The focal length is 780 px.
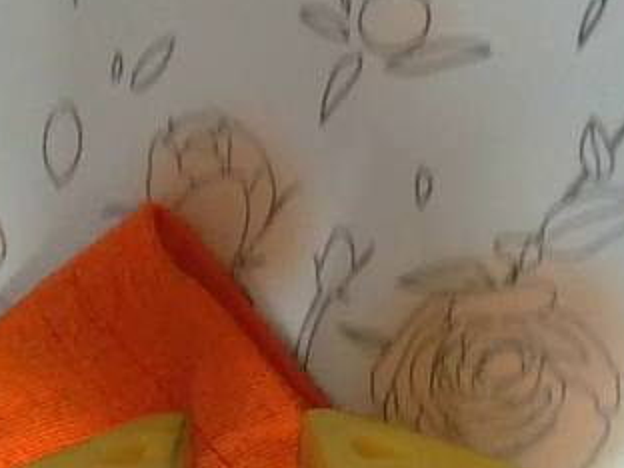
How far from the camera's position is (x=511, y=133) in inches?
3.38

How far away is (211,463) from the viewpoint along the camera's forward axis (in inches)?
3.90

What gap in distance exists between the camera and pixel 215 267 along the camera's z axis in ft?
0.31

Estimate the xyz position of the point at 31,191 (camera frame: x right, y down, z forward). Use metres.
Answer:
(-0.035, -0.005, 0.095)

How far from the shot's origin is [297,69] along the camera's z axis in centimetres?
8.7

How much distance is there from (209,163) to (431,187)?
0.084 ft

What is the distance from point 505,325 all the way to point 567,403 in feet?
0.04

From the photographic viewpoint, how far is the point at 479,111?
86mm

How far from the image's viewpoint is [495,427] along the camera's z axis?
0.309 feet

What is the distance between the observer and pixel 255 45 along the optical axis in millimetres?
87

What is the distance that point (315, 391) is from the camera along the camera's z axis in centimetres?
9.5

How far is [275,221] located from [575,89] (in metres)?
0.04

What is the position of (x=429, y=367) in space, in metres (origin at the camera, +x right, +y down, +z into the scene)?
(0.013, 0.015, 0.093)

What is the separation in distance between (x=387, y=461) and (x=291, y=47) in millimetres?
45

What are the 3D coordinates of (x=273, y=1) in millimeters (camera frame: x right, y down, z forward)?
(-4, -26, 86)

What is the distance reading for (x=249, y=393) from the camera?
0.10m

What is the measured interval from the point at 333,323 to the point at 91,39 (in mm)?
44
